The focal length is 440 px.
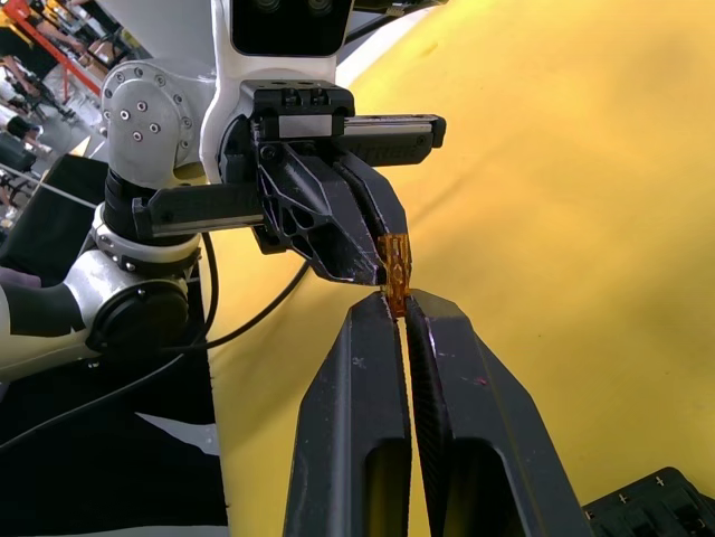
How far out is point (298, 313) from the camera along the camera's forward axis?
35.5 centimetres

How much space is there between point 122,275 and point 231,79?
17.8cm

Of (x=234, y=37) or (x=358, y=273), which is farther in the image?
(x=234, y=37)

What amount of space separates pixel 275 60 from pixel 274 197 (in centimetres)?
5.9

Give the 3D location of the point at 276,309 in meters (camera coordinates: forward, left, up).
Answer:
(0.374, 0.068, -0.039)

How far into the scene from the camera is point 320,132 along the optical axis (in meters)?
0.152

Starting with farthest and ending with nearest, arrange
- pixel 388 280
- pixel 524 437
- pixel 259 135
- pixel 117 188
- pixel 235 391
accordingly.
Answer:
1. pixel 235 391
2. pixel 117 188
3. pixel 259 135
4. pixel 388 280
5. pixel 524 437

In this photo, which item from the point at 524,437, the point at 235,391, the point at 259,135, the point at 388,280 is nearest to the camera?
the point at 524,437

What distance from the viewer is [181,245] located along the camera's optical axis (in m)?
0.288

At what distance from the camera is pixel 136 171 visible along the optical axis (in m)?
0.238

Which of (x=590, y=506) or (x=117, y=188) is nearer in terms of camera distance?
(x=590, y=506)

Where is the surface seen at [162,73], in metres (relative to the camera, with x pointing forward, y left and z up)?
(0.221, 0.099, 0.097)

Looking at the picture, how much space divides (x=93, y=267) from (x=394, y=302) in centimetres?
26.8

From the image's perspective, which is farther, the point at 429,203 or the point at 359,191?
the point at 429,203

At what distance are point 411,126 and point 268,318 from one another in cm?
24.5

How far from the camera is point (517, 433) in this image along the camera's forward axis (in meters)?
0.061

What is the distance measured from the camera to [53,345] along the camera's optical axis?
0.908ft

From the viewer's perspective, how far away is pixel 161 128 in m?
0.226

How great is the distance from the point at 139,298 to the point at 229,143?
0.173 metres

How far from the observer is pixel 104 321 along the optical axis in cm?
28.3

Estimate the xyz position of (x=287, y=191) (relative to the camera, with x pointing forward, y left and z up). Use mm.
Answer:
(131, 21, 22)

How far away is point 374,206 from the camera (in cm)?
11.3
